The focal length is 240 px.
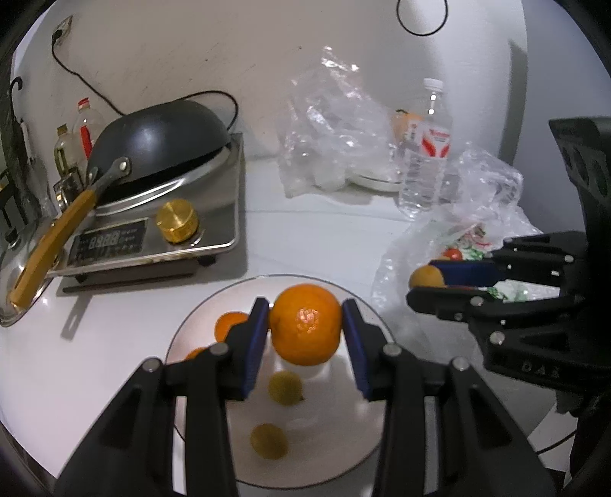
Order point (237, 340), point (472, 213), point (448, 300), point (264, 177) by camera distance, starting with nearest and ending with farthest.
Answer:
1. point (237, 340)
2. point (448, 300)
3. point (472, 213)
4. point (264, 177)

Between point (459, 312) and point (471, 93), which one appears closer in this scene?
point (459, 312)

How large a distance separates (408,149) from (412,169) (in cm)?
3.3

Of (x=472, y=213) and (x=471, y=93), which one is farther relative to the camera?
(x=471, y=93)

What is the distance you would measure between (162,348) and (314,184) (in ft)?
1.13

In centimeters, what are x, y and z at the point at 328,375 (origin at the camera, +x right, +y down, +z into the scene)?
(2.0, 10.1, 16.4)

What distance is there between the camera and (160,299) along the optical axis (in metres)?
0.23

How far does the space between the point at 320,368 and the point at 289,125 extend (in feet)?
1.13

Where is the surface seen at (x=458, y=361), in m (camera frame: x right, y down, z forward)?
(0.056, 0.041, 0.063)

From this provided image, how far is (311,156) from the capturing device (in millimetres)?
360

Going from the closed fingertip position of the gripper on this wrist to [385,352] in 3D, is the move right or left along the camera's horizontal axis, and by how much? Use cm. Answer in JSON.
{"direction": "right", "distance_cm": 3.0}

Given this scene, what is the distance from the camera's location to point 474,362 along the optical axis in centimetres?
16.0

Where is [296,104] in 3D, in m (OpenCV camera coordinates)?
(-0.011, -0.227, 0.324)

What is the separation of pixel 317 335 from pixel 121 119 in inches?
16.58

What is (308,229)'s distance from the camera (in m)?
0.33

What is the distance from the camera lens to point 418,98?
525 mm

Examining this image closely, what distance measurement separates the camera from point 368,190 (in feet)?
1.40

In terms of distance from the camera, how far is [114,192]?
235 millimetres

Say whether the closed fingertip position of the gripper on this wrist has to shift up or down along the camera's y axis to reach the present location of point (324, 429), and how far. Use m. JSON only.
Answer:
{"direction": "down", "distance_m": 0.094}

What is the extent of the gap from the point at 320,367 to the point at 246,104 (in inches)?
22.56

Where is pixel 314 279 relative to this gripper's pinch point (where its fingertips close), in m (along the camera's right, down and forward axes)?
(0.010, -0.005, 0.081)

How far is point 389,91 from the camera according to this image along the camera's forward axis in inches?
20.11

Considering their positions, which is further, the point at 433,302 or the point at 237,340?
the point at 433,302

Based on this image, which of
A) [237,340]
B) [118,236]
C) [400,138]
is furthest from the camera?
[400,138]

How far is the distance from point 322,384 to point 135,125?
40.7cm

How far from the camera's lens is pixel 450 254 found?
0.25 m

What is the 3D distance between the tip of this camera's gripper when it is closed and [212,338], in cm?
9.9
